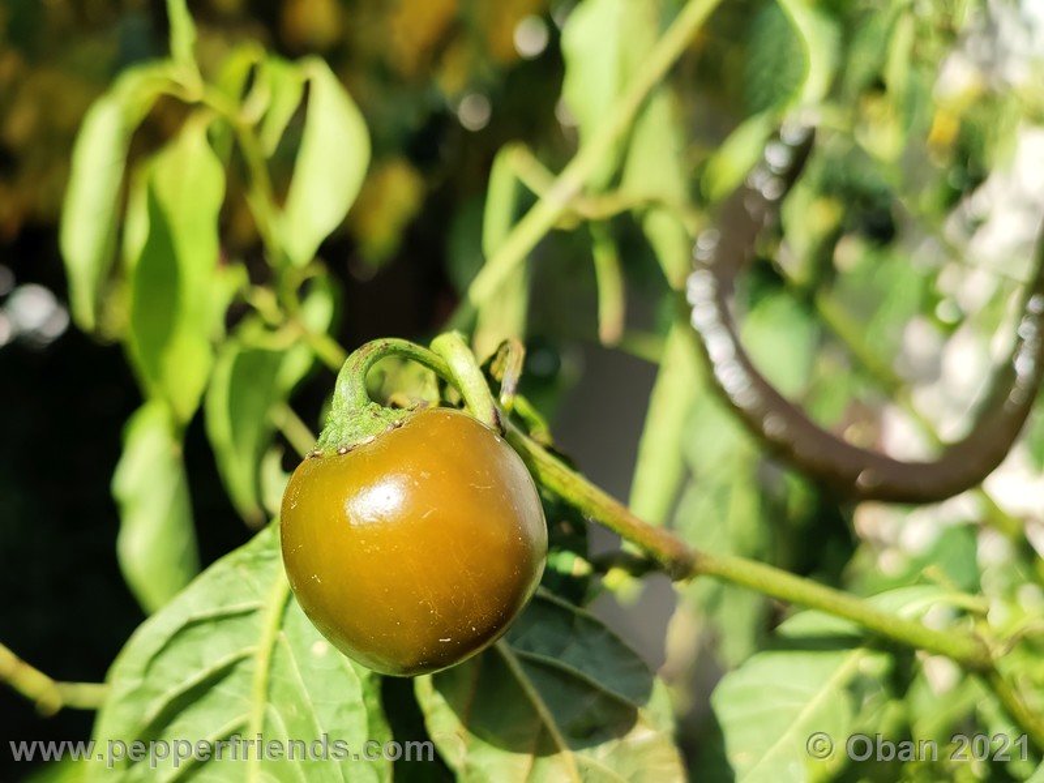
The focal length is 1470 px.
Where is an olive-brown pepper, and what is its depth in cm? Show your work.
Position in the image: (415, 542)
Edge pixels: (300, 604), (530, 479)
Size in pixels = √((530 - 300)² + (604 - 479)²) = 262 px
Actual size ≈ 2.3 cm
Depth = focal length · actual size / size in pixels = 1470 · 2.3 / 262 = 12.9 cm
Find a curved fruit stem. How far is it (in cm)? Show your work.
Position in the image: (358, 401)
Edge pixels: (320, 452), (414, 343)
Size in pixels = √((414 - 320)² + (452 - 343)²) = 144 px
Actual size ≈ 1.3 cm
Depth = focal length · actual size / size in pixels = 1470 · 1.3 / 144 = 13.3 cm
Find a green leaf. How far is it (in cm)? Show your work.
Position in the image: (178, 272)
Edge pixels: (178, 418), (191, 120)
Size in pixels = √((191 - 178)² + (418 - 120)²) = 298 px
Actual size ≈ 4.0 cm
Depth = focal length · actual size / size in pixels = 1470 · 4.0 / 298 = 19.7 cm
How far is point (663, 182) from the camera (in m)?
0.237
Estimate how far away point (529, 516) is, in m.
0.130
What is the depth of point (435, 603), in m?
0.126
